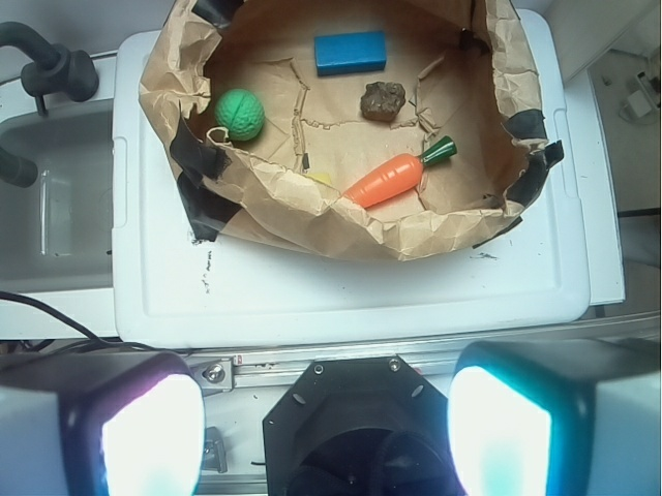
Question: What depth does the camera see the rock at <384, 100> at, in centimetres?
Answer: 28.7 cm

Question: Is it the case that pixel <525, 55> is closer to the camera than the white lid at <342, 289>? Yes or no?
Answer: Yes

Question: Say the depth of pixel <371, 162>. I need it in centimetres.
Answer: 29.9 cm

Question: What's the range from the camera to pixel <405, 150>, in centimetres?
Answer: 29.9 cm

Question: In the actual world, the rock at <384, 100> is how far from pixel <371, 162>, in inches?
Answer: 2.1 in

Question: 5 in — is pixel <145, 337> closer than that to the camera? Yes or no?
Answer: No

